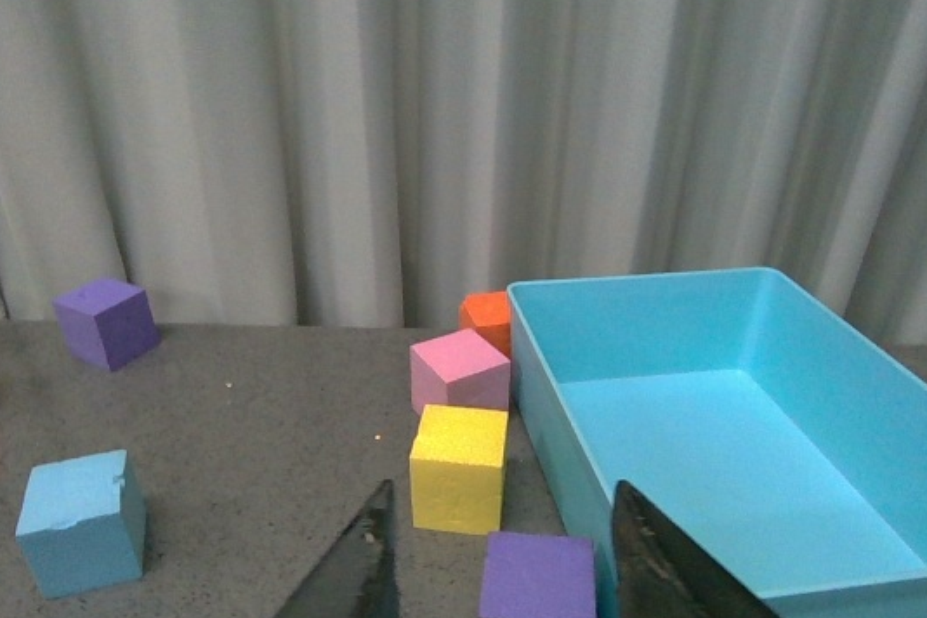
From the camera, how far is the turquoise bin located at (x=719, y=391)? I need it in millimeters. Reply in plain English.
The depth of the turquoise bin located at (x=719, y=391) is 603 mm.
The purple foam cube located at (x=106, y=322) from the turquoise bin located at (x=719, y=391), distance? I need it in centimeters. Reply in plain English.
The purple foam cube located at (x=106, y=322) and the turquoise bin located at (x=719, y=391) are 54.7 cm apart.
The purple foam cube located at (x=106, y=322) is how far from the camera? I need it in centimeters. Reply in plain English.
The camera sees the purple foam cube located at (x=106, y=322) at a depth of 61.9 cm.
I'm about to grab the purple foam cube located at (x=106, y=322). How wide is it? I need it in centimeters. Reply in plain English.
The purple foam cube located at (x=106, y=322) measures 7.9 cm across.
